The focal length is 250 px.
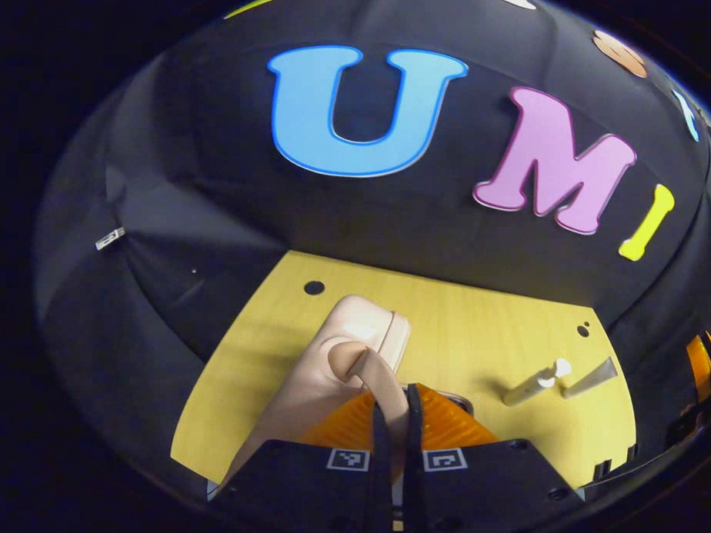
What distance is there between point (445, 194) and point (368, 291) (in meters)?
0.357

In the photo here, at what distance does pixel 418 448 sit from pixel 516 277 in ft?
2.207

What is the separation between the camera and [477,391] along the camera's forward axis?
16.75 inches

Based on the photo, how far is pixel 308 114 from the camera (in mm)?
362

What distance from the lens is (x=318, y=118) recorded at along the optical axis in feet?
1.192

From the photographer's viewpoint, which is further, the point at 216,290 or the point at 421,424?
the point at 216,290

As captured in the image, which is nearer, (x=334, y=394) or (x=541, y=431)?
(x=334, y=394)

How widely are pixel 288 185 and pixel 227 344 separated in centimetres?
42.1

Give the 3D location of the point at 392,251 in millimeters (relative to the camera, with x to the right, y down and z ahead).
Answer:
(95, -43, 636)

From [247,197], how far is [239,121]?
0.736ft

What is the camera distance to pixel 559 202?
0.386 meters

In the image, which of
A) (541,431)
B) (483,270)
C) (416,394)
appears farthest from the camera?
(483,270)

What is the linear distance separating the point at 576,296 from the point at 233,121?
1114mm

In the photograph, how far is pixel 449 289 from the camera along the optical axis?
697mm

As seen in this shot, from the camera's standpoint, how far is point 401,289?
2.258 feet

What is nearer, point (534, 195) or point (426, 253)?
point (534, 195)

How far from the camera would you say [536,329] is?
1.850ft

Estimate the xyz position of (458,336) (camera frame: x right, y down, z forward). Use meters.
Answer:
(0.250, 0.198, 0.556)

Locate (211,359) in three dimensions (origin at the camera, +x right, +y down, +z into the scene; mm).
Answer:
(-335, 224, 454)

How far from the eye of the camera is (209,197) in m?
0.574

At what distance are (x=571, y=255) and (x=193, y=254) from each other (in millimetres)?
1074

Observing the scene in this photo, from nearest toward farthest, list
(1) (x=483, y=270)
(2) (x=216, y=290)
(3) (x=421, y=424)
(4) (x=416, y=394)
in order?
1. (3) (x=421, y=424)
2. (4) (x=416, y=394)
3. (1) (x=483, y=270)
4. (2) (x=216, y=290)

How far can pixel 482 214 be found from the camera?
0.467 metres
